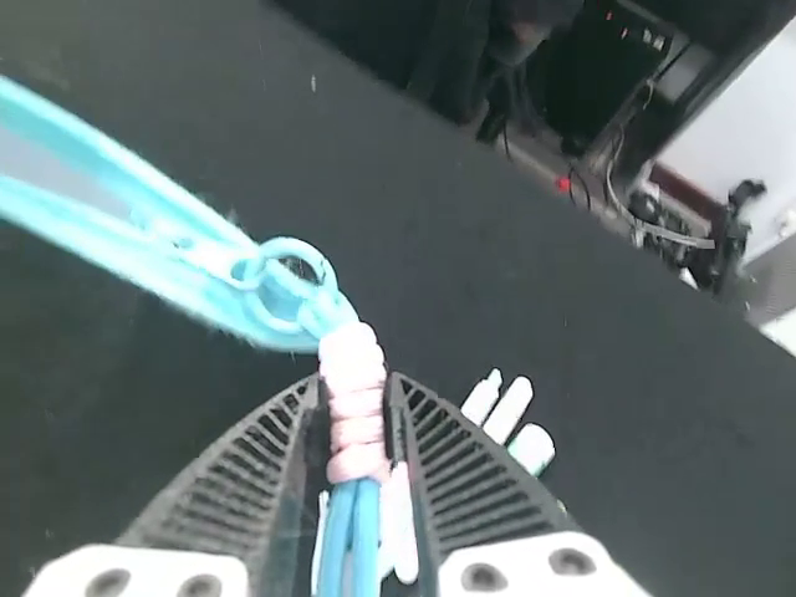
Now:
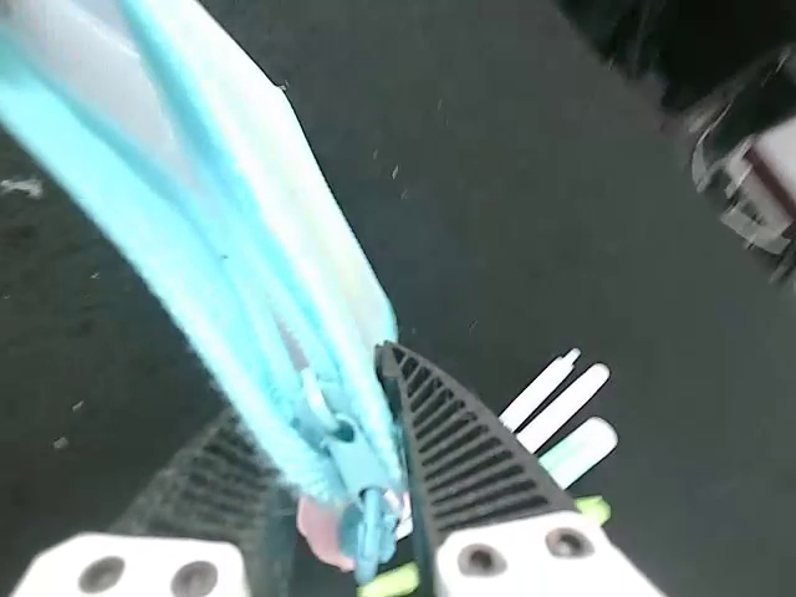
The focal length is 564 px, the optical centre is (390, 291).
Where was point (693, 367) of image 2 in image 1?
[607, 356]
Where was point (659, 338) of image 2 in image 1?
[570, 339]
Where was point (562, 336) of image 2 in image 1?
[482, 360]
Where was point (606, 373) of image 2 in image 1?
[530, 382]
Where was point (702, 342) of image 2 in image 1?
[609, 332]
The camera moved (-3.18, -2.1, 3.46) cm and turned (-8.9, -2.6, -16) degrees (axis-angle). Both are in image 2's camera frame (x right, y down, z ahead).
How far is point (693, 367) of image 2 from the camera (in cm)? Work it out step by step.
Match in image 1: (607, 356)
Lens distortion: small
Without the rotation = (607, 356) rotated by (8.9, 2.6, 16) degrees = (619, 331)
Parallax in x = 619 - 693 = -74 px
Pixels from centre = 619 - 390 = 229 px
Depth = (focal length · move right - pixels from centre · move ahead) / parallax = (564 · (-3.18) - 229 · 3.46) / (-74) = (-1793.52 - 792.34) / (-74) = -2585.86 / (-74) = 34.9 cm
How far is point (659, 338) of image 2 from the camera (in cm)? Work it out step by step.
Match in image 1: (570, 339)
Lens distortion: small
Without the rotation = (570, 339) rotated by (8.9, 2.6, 16) degrees = (588, 304)
Parallax in x = 588 - 659 = -71 px
Pixels from centre = 588 - 390 = 198 px
Depth = (focal length · move right - pixels from centre · move ahead) / parallax = (564 · (-3.18) - 198 · 3.46) / (-71) = (-1793.52 - 685.08) / (-71) = -2478.6 / (-71) = 34.9 cm
